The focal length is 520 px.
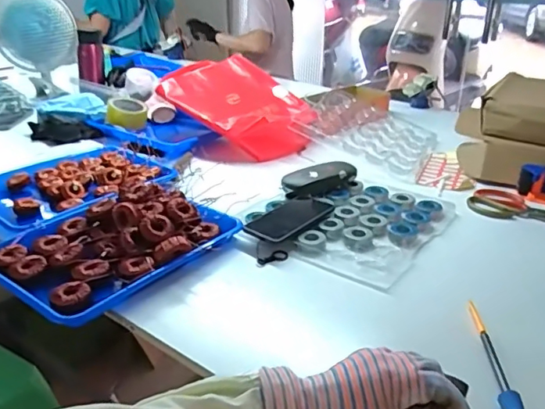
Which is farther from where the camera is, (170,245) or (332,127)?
(332,127)

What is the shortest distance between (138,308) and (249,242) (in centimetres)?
20.2

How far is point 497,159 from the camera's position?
1.041 m

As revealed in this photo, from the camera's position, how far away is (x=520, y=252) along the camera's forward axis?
81.0 centimetres

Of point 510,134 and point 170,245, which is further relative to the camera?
point 510,134

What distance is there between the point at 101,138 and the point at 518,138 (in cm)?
92.2

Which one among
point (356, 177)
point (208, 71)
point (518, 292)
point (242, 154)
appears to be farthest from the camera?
point (208, 71)

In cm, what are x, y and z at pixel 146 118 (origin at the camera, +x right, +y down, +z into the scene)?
(-31.9, -21.8, 133.3)

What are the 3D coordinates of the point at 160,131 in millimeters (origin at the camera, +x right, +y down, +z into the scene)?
(-288, -187, 1354)

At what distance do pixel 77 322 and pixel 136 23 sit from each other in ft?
7.750

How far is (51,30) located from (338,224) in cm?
108.1

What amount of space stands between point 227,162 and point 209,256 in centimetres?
41.0

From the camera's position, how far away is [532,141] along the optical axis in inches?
39.75

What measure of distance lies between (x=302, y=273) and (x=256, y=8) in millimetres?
1495

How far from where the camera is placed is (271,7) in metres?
1.960

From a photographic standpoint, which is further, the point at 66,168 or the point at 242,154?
the point at 242,154

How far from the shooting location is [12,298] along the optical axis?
1.648 meters

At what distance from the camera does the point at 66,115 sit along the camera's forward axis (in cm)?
129.5

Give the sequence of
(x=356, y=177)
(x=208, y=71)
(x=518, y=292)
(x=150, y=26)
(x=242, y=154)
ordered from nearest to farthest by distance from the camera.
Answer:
1. (x=518, y=292)
2. (x=356, y=177)
3. (x=242, y=154)
4. (x=208, y=71)
5. (x=150, y=26)

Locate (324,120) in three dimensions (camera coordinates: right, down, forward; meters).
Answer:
(0.121, -0.197, 1.214)

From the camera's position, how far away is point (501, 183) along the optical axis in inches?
40.39

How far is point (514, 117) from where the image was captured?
3.354ft

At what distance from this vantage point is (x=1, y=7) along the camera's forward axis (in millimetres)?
1426
